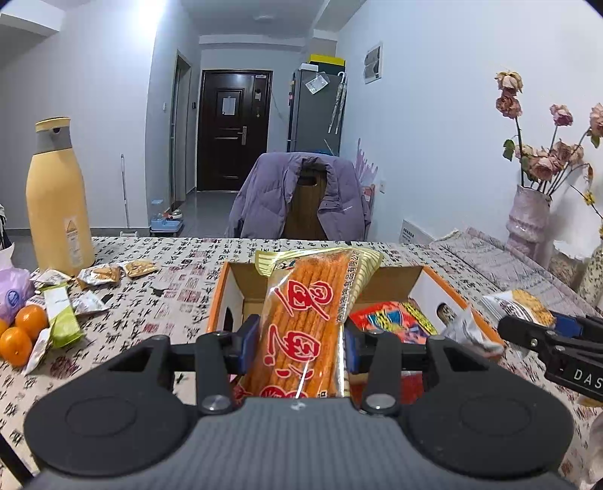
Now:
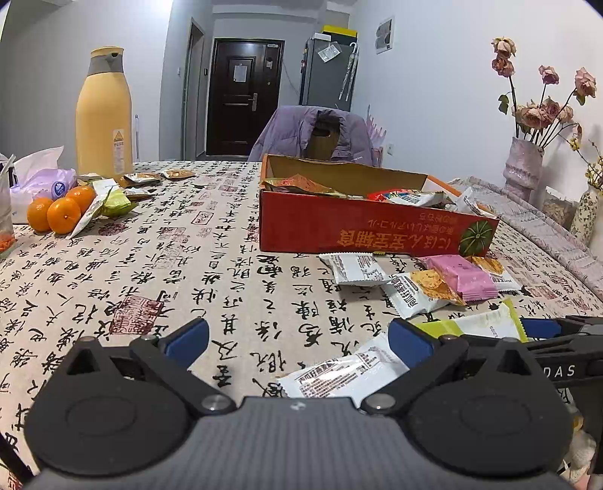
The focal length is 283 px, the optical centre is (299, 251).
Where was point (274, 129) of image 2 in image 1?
[257, 180]
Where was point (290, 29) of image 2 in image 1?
[277, 58]
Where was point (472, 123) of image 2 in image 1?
[469, 162]
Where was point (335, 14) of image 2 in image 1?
[322, 41]
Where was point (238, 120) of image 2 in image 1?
[228, 154]
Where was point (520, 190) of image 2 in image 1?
[525, 245]
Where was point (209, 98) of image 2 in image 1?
[198, 132]
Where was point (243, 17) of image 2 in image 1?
[230, 47]
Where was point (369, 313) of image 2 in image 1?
out of view
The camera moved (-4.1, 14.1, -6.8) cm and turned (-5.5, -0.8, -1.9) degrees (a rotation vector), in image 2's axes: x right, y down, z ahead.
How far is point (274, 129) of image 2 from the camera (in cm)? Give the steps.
Same point in image 1: (257, 180)
Lens distortion: too large to triangulate
Depth ≈ 120.9 cm
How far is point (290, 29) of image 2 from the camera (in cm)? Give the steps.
Same point in image 1: (277, 58)
Lens distortion: too large to triangulate
Depth ≈ 359.1 cm
